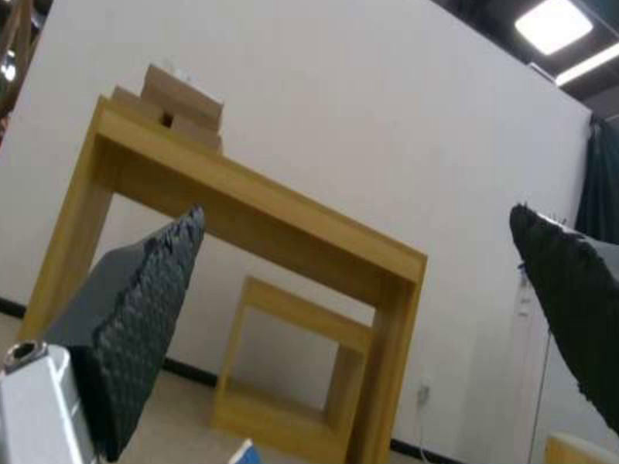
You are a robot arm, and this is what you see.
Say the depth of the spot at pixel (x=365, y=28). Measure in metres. 2.277 metres.
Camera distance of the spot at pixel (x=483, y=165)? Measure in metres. 2.429 metres.
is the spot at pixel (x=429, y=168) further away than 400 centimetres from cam No.
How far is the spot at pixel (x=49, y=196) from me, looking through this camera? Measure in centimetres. 189.4 centimetres.
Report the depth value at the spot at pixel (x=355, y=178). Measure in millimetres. 2233 millimetres.
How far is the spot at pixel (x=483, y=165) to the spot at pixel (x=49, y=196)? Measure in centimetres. 250.6 centimetres.
